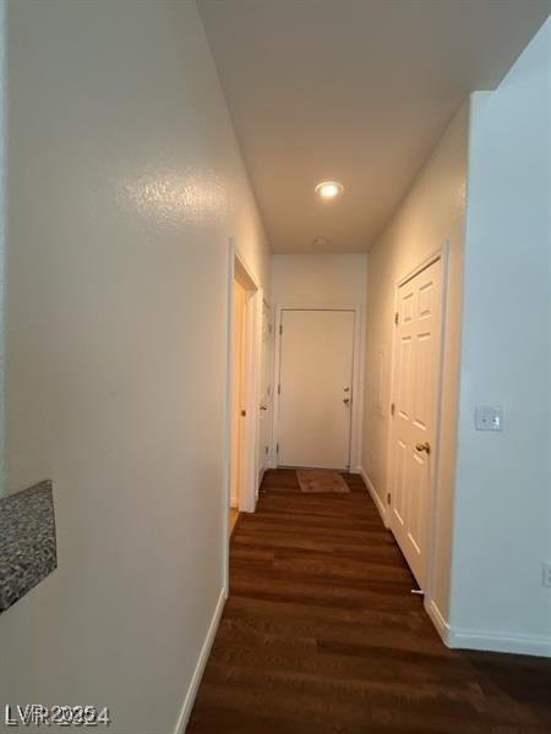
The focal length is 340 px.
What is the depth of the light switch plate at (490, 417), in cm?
159.0
